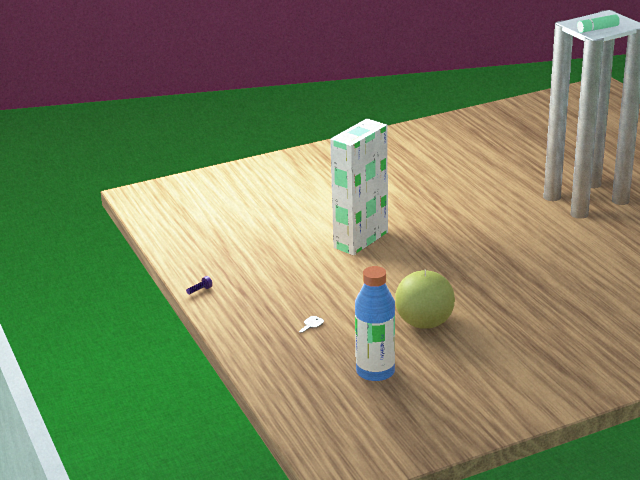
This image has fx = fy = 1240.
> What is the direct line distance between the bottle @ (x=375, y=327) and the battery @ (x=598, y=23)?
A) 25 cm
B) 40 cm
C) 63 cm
C) 63 cm
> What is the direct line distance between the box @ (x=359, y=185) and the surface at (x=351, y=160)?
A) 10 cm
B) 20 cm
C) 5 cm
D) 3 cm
C) 5 cm
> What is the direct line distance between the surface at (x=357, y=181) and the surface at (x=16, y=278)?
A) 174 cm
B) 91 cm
A) 174 cm
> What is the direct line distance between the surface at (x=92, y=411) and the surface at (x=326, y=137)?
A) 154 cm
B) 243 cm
A) 154 cm
